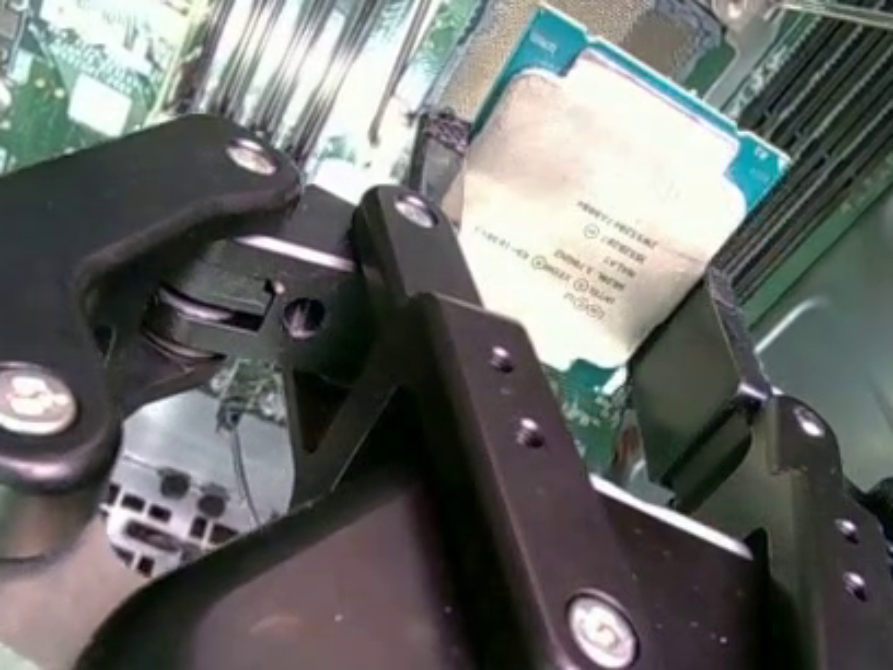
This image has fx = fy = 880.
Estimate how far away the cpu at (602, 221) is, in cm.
13.4
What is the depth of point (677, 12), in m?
0.198
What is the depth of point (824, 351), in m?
0.232
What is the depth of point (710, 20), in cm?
19.9
